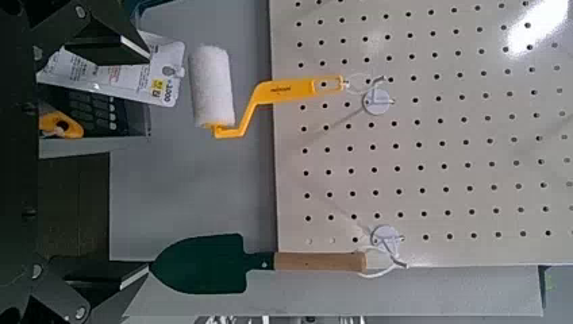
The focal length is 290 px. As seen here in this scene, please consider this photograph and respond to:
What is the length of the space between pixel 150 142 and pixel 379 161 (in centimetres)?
33.3

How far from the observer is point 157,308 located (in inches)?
16.79

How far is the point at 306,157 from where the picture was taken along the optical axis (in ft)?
1.259

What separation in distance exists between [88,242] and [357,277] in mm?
384

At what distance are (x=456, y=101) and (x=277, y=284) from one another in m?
0.342

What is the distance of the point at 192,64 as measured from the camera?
29.3cm

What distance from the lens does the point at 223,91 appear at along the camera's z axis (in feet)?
0.966

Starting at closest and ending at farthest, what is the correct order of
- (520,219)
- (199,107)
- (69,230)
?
(199,107) → (520,219) → (69,230)

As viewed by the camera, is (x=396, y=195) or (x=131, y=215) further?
(x=131, y=215)

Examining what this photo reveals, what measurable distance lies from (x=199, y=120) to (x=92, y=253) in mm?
290

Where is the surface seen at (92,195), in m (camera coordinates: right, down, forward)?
(-0.284, 0.046, 0.422)

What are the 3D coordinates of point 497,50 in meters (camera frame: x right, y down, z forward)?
(0.268, -0.145, 0.370)

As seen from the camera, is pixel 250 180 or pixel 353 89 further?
pixel 250 180

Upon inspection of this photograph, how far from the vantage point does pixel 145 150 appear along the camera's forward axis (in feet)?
1.450

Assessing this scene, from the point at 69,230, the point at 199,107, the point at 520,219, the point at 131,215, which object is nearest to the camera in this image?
the point at 199,107

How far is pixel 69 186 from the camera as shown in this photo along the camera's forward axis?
1.288 ft

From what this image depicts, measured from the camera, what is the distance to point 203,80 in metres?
0.289

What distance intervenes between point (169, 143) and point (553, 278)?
1.895 ft

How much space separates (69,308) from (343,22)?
410mm

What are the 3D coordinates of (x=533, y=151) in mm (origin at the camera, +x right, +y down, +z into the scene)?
(304, -15, 359)

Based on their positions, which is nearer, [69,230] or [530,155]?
[530,155]

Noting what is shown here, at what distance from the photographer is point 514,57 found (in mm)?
367

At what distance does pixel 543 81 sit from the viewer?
362 millimetres
